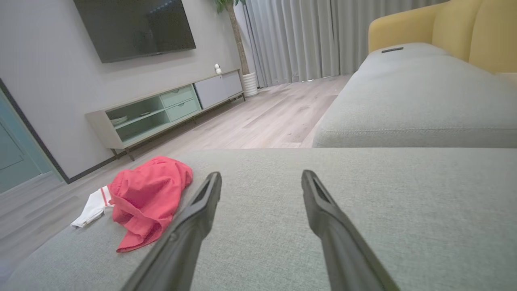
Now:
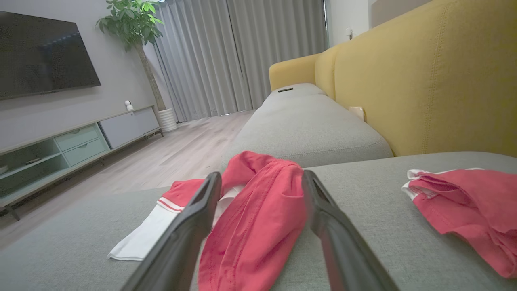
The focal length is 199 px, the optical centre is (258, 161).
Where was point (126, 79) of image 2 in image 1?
[217, 42]
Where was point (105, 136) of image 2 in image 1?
[198, 97]
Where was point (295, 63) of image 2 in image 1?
[406, 16]
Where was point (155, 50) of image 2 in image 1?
[244, 10]
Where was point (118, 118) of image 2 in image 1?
[209, 80]
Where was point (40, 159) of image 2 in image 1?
[149, 113]
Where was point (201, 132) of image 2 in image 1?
[281, 98]
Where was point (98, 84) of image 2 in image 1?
[194, 47]
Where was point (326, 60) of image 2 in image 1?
[461, 9]
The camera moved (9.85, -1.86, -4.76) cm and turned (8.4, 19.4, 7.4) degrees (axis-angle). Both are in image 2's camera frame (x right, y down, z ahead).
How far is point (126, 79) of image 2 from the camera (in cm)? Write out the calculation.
Same point in image 1: (217, 42)
Lens distortion: small
Without the rotation = (217, 42) rotated by (-8.4, -19.4, -7.4) degrees = (130, 76)
Parallax in x = 130 − 126 = 4 px, too small to triangulate
Estimated depth ≈ 290.4 cm
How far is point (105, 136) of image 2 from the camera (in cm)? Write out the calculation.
Same point in image 1: (198, 97)
Lens distortion: small
Without the rotation = (198, 97) rotated by (-8.4, -19.4, -7.4) degrees = (109, 133)
Parallax in x = 109 − 105 = 4 px, too small to triangulate
Estimated depth ≈ 211.9 cm
